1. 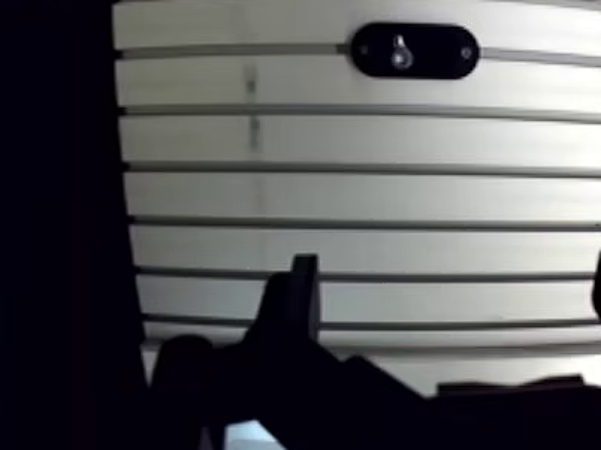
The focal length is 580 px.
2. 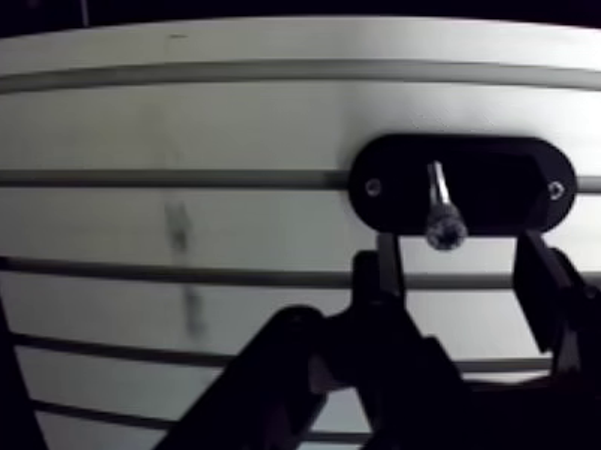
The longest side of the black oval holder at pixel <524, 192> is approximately 10 cm.
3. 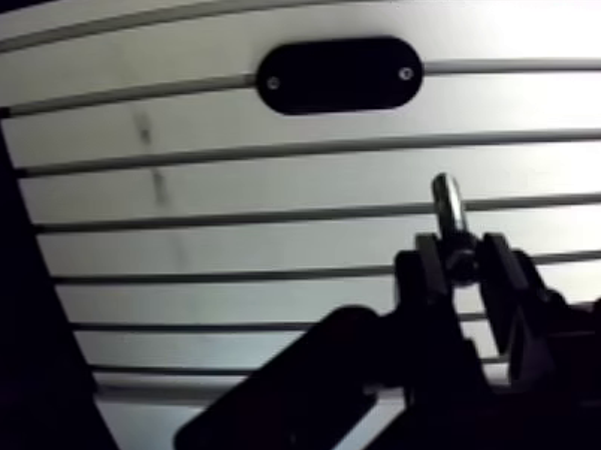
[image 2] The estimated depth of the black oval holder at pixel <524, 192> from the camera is 25 cm.
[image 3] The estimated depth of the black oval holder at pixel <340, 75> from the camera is 35 cm.
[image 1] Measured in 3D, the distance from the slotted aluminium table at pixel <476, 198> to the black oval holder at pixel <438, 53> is 13 cm.
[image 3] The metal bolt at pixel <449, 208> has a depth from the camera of 19 cm.
